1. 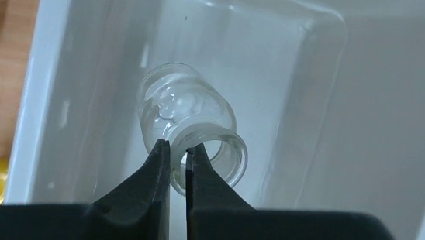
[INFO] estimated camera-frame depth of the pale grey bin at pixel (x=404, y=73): 20.6 cm
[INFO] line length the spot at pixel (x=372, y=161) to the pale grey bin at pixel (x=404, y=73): 5.8 cm
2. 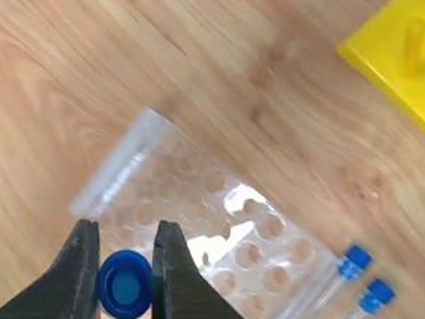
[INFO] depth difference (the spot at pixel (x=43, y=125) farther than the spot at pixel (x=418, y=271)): 6.5 cm
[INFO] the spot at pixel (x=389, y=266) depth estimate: 33.0 cm
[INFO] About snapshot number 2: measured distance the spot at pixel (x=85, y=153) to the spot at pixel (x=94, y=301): 28.3 cm
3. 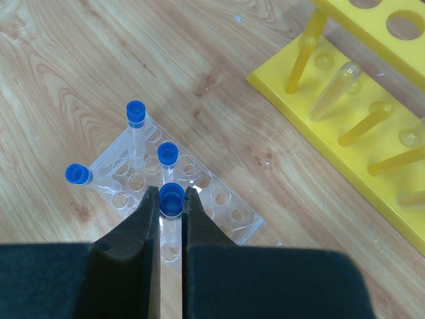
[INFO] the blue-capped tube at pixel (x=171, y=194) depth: 13.0 cm
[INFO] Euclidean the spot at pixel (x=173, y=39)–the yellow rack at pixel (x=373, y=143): 21.1 cm
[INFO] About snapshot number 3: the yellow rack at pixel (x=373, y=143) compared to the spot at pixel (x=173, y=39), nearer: the yellow rack at pixel (x=373, y=143)
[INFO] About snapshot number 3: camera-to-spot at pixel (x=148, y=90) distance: 28.1 cm
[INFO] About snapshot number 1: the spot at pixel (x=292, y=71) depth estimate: 29.6 cm
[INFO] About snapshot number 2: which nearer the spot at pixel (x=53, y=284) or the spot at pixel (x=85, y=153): the spot at pixel (x=53, y=284)
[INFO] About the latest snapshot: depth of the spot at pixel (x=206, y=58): 28.7 cm
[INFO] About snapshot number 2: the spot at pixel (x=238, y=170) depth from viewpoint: 35.6 cm
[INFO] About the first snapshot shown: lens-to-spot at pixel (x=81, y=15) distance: 14.0 cm
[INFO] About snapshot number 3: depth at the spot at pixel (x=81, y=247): 3.3 cm
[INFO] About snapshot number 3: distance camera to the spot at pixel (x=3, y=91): 28.6 cm
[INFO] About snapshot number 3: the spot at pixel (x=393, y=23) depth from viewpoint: 19.1 cm
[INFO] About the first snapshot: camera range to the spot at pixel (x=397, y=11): 20.9 cm
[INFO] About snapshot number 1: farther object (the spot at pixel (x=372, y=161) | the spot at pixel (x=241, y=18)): the spot at pixel (x=241, y=18)
